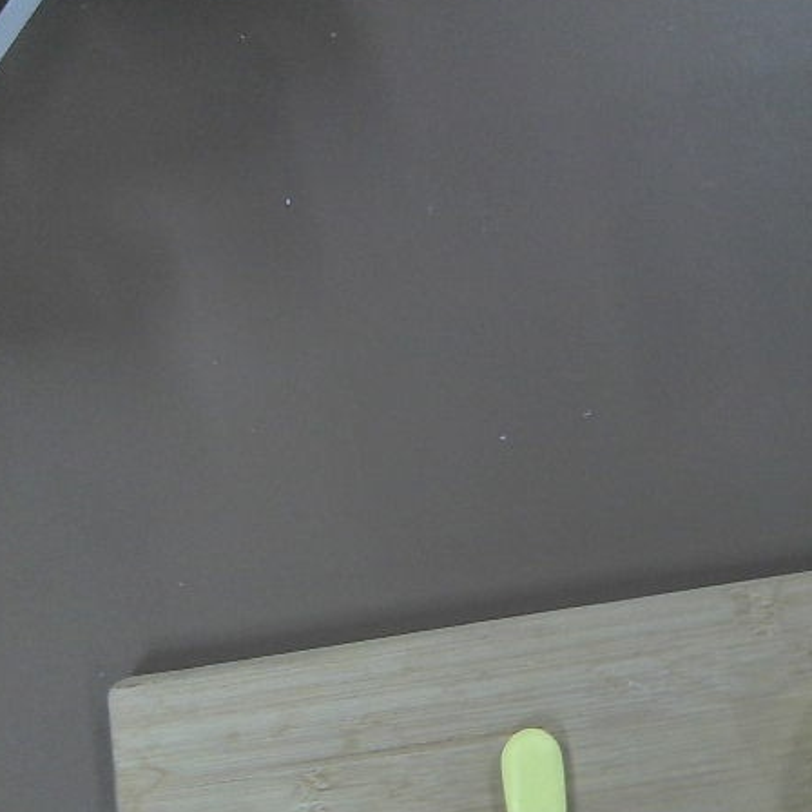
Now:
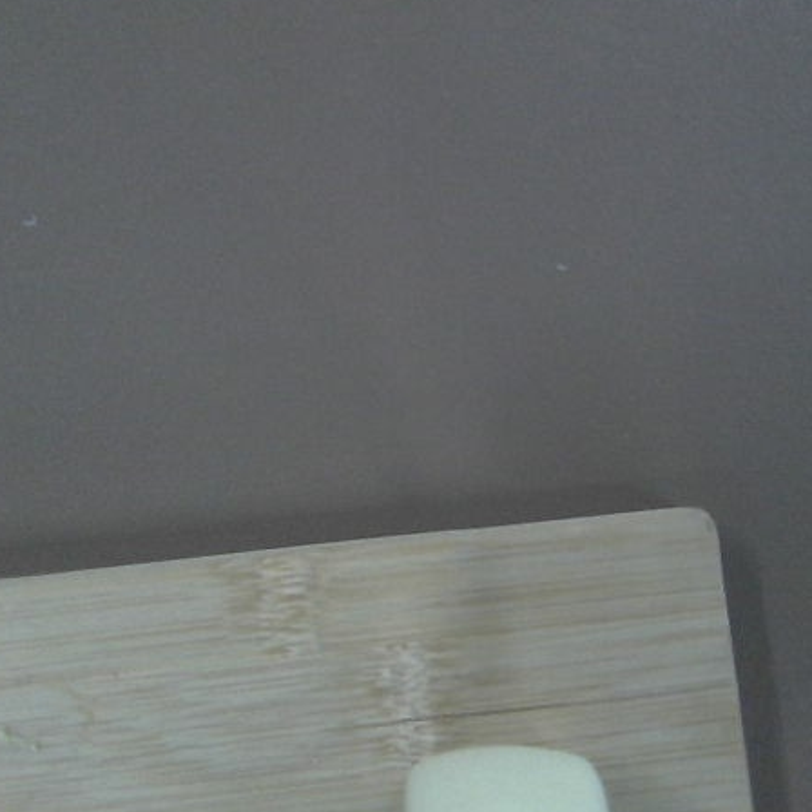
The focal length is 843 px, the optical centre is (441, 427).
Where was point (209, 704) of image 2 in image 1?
[730, 661]
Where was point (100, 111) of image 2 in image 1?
[618, 354]
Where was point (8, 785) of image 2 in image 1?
[634, 707]
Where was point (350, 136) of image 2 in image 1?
[751, 361]
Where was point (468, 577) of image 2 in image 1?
out of view
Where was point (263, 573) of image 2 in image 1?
[751, 594]
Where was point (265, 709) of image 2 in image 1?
[758, 663]
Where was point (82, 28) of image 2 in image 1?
[603, 309]
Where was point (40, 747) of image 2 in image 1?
[649, 687]
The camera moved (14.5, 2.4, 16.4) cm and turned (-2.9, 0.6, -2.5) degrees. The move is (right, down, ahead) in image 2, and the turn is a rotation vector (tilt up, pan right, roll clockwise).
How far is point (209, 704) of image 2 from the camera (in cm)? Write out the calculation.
Same point in image 1: (730, 661)
Lens distortion: small
Without the rotation = (730, 661) rotated by (2.9, -0.6, 2.5) degrees = (707, 627)
Disparity in x = 707 - 209 = 498 px
Pixels from centre = 707 - 441 = 266 px
Depth = (focal length * move right - pixels from centre * move ahead) / disparity = (843 * 14.5 - 266 * 16.4) / 498 = (12223.5 - 4362.4) / 498 = 7861.1 / 498 = 15.8 cm
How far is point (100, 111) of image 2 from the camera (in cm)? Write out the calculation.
Same point in image 1: (618, 354)
Lens distortion: small
Without the rotation = (618, 354) rotated by (2.9, -0.6, 2.5) degrees = (614, 319)
Disparity in x = 614 - 100 = 514 px
Pixels from centre = 614 - 441 = 173 px
Depth = (focal length * move right - pixels from centre * move ahead) / disparity = (843 * 14.5 - 173 * 16.4) / 514 = (12223.5 - 2837.2) / 514 = 9386.3 / 514 = 18.3 cm
